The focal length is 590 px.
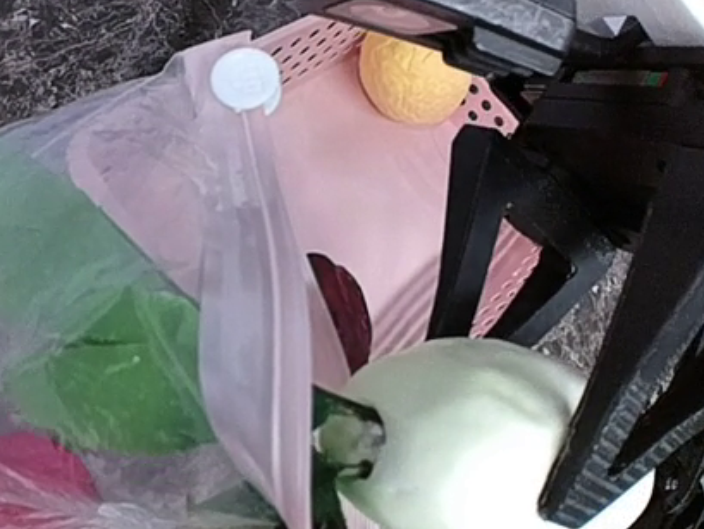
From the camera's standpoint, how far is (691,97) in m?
0.10

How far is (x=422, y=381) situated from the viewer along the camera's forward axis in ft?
0.39

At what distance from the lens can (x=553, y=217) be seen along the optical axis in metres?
0.16

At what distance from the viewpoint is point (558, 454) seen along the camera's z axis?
0.374 ft

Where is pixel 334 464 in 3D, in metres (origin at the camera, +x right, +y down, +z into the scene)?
(-0.003, 0.040, 0.114)

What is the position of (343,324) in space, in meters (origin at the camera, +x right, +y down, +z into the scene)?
(-0.004, 0.029, 0.281)

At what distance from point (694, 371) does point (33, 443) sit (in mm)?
241

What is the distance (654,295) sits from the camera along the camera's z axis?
10.0 cm

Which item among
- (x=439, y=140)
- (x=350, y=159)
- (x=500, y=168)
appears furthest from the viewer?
(x=439, y=140)

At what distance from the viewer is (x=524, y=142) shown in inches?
6.14

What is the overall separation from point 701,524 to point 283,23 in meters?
0.58

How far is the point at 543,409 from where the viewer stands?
4.56 inches

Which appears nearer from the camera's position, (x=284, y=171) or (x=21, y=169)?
(x=21, y=169)

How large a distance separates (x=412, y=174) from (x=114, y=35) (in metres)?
0.22

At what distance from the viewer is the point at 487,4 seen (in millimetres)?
86

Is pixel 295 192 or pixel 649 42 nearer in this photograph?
pixel 649 42

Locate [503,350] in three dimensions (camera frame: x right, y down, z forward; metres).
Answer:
(0.033, 0.019, 0.126)

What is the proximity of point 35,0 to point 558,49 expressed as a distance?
348 mm

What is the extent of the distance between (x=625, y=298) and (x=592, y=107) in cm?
4.7

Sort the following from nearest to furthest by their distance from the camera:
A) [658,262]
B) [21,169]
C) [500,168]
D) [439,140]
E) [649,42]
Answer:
1. [658,262]
2. [649,42]
3. [500,168]
4. [21,169]
5. [439,140]

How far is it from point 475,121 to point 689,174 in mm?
339

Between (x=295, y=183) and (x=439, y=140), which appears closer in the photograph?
(x=295, y=183)

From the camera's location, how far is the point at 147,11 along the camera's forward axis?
0.35m
